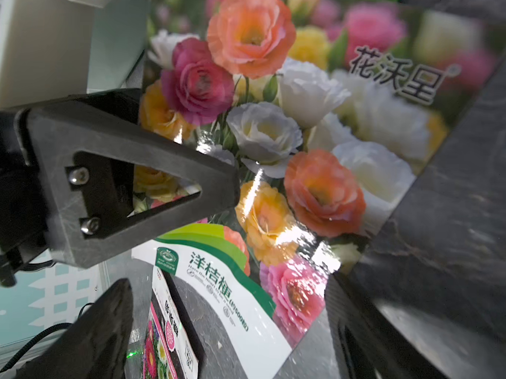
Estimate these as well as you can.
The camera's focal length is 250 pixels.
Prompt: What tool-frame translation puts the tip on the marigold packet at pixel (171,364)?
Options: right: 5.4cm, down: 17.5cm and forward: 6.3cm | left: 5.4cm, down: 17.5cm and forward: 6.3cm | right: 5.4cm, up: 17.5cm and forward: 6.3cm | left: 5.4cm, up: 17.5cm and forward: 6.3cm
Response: left: 5.4cm, down: 17.5cm and forward: 6.3cm

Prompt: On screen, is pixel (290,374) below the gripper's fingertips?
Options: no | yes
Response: yes

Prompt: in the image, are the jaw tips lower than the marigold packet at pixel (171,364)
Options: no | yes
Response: no

